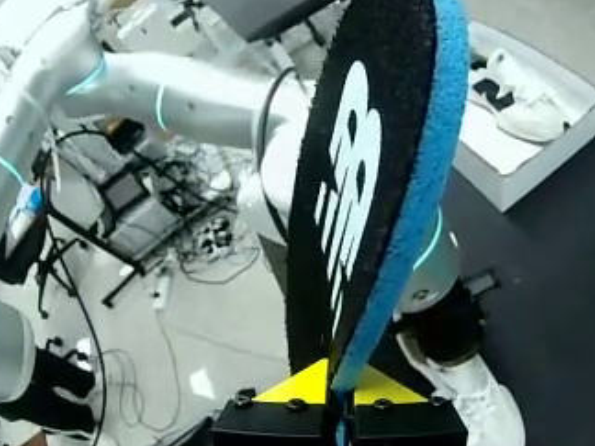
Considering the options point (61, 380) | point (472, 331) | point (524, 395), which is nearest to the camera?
point (472, 331)

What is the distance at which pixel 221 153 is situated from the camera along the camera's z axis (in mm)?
2163

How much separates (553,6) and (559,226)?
2266 millimetres

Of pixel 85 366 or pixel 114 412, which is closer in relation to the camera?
pixel 114 412

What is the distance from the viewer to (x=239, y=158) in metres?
2.15

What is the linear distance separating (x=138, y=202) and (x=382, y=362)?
5.473 feet

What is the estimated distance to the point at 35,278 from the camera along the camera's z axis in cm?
265.0

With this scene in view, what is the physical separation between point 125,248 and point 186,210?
0.41m

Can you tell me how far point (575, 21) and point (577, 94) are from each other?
1.90 meters

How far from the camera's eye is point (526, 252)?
55.3 cm

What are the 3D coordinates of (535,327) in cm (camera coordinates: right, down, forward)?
(35.3, 16.0, 49.0)

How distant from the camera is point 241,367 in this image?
153.1 centimetres

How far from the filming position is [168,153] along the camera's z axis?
239.3 centimetres

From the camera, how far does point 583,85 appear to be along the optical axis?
0.54 metres

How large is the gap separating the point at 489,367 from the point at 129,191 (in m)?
1.84

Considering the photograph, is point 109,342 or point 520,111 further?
point 109,342

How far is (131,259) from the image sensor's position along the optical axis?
203.6 centimetres

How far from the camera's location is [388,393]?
0.300 feet

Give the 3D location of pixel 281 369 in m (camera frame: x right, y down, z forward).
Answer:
(-0.071, 0.573, 1.449)

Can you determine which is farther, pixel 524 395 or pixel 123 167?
pixel 123 167

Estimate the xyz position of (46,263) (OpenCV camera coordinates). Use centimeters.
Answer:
(-188.7, 29.4, 246.3)

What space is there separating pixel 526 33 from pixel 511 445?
227.8cm

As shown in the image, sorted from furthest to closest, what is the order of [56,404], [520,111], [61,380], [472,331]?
[61,380] → [56,404] → [520,111] → [472,331]
